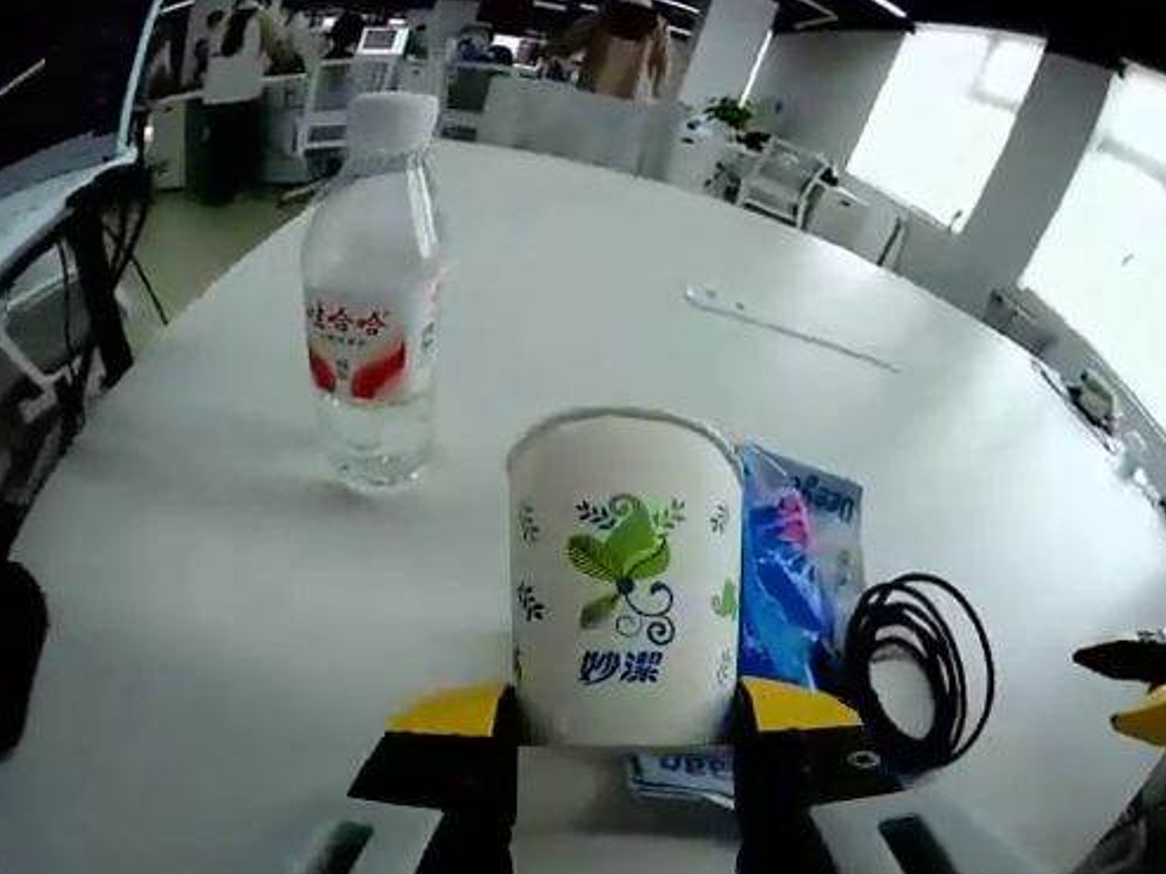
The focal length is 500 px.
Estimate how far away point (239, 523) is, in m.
0.183
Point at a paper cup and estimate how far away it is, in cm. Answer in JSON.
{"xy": [624, 494], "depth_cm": 10.0}
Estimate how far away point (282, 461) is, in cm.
21.5
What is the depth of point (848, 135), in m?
3.506
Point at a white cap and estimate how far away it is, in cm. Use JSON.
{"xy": [392, 119], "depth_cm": 11.6}
